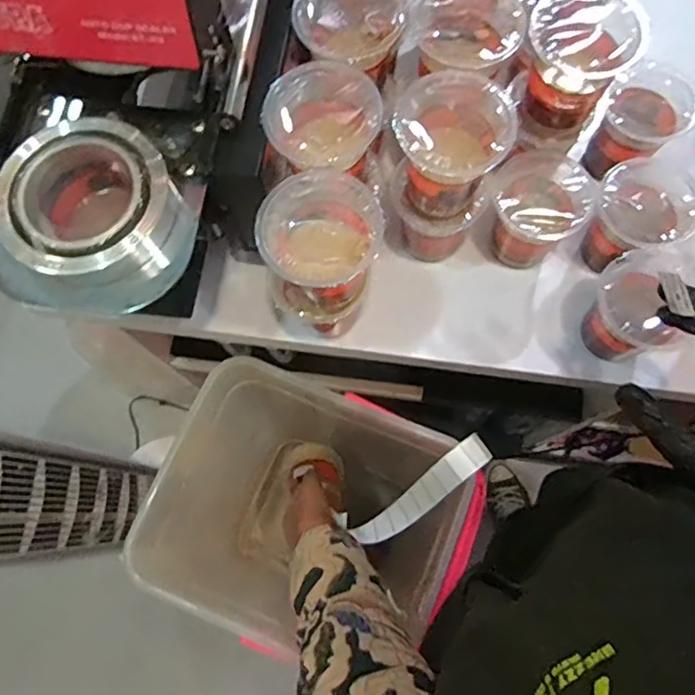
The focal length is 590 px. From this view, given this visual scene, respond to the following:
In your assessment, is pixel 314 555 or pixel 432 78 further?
pixel 314 555

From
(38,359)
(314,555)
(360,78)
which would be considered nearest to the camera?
(360,78)

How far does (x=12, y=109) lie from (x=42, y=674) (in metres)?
1.670

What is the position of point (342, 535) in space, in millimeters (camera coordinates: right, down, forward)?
(-5, 203, 632)

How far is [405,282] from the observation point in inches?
24.86

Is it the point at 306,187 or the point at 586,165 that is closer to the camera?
the point at 306,187

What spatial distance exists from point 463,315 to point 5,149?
0.445 m

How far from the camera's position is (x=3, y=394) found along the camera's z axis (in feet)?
5.919

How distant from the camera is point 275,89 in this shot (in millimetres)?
457

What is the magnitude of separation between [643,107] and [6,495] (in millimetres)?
801

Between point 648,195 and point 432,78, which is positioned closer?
point 432,78

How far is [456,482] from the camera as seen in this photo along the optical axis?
2.042 ft

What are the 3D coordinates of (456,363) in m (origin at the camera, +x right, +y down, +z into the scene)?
(0.111, 0.016, 0.600)

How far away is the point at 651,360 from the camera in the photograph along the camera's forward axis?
0.590m

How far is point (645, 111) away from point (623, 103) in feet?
0.080

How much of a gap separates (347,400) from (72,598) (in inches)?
62.54

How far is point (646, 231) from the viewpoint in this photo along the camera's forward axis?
0.529m

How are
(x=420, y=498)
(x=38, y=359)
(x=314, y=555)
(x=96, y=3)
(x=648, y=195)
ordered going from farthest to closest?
1. (x=38, y=359)
2. (x=420, y=498)
3. (x=314, y=555)
4. (x=648, y=195)
5. (x=96, y=3)

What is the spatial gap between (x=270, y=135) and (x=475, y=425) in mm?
934

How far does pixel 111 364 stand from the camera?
129.7 cm

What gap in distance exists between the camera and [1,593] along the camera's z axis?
1736 mm

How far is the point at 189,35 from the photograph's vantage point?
38.3 cm

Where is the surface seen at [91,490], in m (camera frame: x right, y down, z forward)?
(-0.367, 0.206, 0.842)
